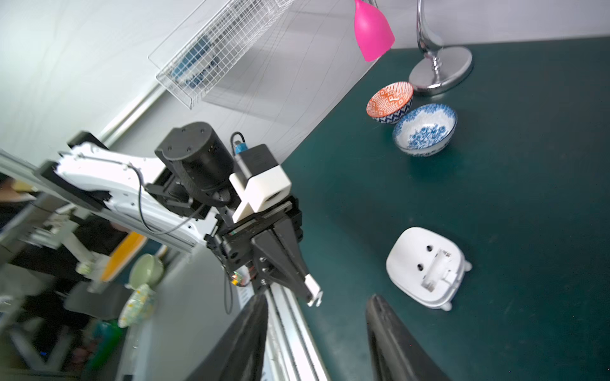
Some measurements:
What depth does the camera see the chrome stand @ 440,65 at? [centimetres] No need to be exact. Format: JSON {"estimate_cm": 54}
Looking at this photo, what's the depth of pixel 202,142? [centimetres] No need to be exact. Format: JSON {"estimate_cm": 22}
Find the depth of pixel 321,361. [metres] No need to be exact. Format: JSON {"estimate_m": 0.34}
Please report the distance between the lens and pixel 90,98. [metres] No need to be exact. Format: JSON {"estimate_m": 0.56}
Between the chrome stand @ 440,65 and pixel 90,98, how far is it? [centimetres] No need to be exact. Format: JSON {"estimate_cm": 91}
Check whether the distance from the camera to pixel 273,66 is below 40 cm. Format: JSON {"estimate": false}
